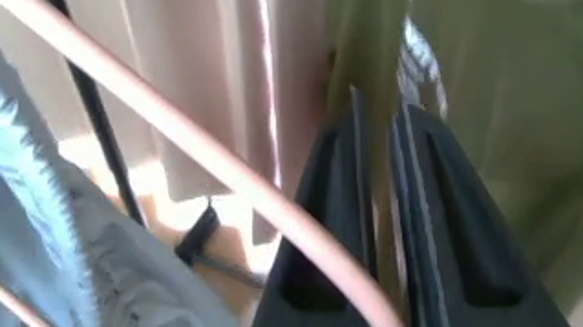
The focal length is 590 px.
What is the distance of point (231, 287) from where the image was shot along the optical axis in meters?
1.182

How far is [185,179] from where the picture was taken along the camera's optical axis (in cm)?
114.7

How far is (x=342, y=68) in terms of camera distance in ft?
2.076

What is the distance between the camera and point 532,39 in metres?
0.278

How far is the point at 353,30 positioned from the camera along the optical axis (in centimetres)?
59.7

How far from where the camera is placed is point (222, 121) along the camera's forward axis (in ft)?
3.252

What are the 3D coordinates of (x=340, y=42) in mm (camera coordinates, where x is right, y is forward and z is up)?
(53, 630, 129)

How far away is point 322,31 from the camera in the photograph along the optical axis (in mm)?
714

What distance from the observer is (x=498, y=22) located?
30.9 cm

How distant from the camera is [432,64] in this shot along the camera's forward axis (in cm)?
42.5
